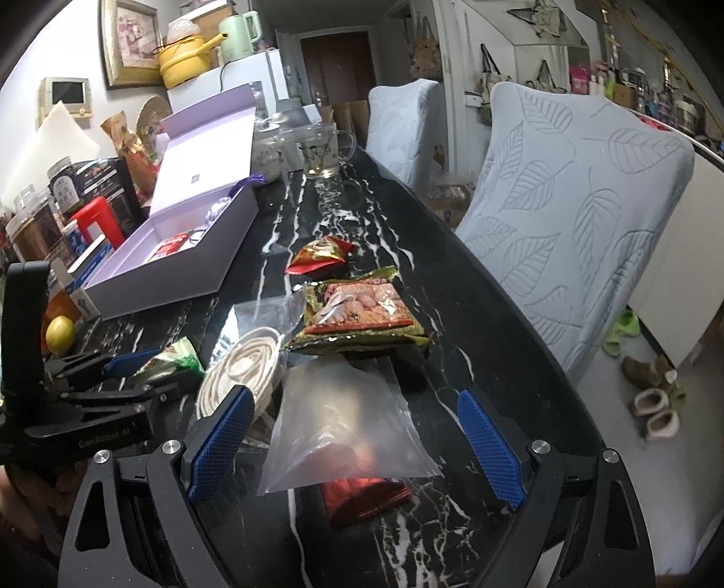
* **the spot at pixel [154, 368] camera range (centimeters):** 16.9
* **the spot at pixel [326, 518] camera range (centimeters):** 11.3
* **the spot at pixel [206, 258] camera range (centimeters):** 25.5
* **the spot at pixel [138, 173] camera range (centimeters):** 42.1
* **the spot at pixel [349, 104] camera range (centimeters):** 98.3
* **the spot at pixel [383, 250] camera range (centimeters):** 28.2
